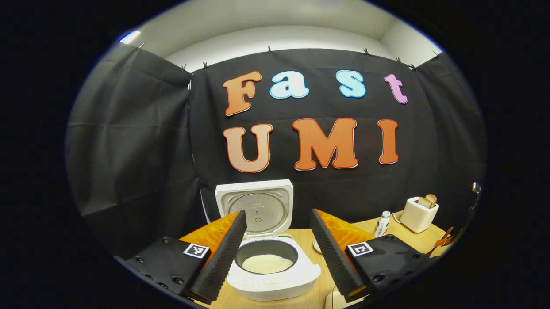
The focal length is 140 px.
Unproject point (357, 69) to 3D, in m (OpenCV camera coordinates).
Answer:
(0.538, -0.630, 0.644)

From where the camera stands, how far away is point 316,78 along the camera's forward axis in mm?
724

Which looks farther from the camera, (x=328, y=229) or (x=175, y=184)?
(x=175, y=184)

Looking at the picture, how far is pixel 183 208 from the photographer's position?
0.76m

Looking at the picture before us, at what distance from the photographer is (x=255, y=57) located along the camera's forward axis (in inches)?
32.02

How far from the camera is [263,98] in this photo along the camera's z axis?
2.684 feet

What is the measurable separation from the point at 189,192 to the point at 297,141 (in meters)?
0.84

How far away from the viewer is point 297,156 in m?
0.78

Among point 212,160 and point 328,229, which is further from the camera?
point 212,160

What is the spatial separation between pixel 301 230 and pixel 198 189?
2.680 feet

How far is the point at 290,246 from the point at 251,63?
1.22 meters

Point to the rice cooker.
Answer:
(273, 276)

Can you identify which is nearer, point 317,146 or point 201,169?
point 317,146

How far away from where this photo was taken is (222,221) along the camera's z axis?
4.45 inches

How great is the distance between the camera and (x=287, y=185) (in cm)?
42.3

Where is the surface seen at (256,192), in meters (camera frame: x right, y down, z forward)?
(-0.057, 0.134, 0.417)

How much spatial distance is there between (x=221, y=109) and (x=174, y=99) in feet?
1.30

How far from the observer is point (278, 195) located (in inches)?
16.96
